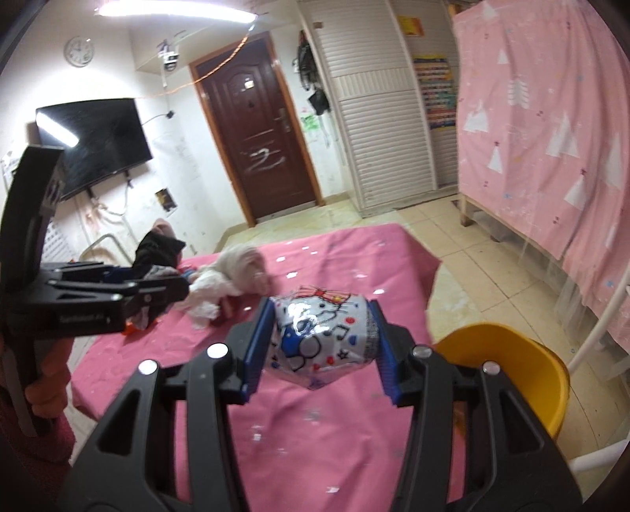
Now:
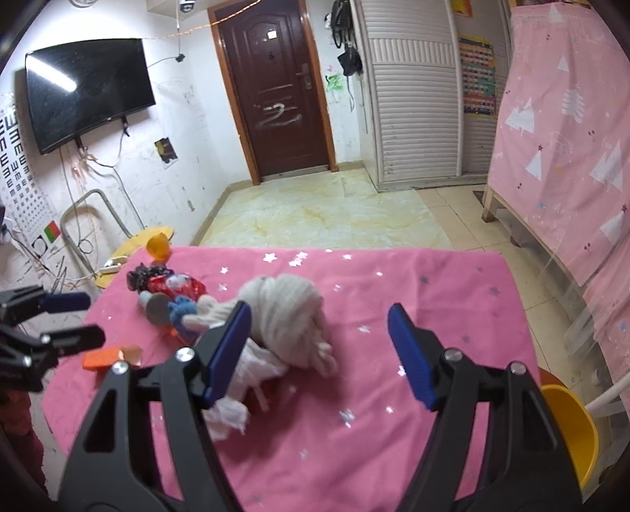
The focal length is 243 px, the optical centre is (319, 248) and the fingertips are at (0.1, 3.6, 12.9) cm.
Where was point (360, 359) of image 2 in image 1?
[286, 287]
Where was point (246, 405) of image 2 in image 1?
[218, 306]
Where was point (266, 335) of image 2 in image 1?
[230, 273]
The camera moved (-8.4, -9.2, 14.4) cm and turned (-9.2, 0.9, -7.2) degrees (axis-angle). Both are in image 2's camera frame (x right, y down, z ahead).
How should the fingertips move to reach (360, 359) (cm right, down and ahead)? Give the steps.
In image 1: (286, 287)
Lens distortion: too large to triangulate
Depth: about 17.5 cm
Right of the camera: about 3.2 cm
Down from the camera: about 8.8 cm
From the fingertips = (right, down, depth) - fingertips = (3.2, 8.8, 17.5) - (0.1, 3.6, 12.9) = (3.1, 5.2, 4.6) cm
Would closing now pinch that exact spot? no
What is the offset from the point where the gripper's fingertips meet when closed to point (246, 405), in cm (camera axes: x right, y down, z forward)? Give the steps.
In image 1: (218, 306)
Lens distortion: too large to triangulate
Depth: about 14.6 cm
Right of the camera: about -5.4 cm
Down from the camera: about 11.6 cm
From the fingertips = (right, down, depth) - fingertips = (-5.4, 11.6, 14.6) - (0.1, 3.6, 12.9) = (-5.5, 8.0, 1.7) cm
Would closing now pinch that exact spot? no
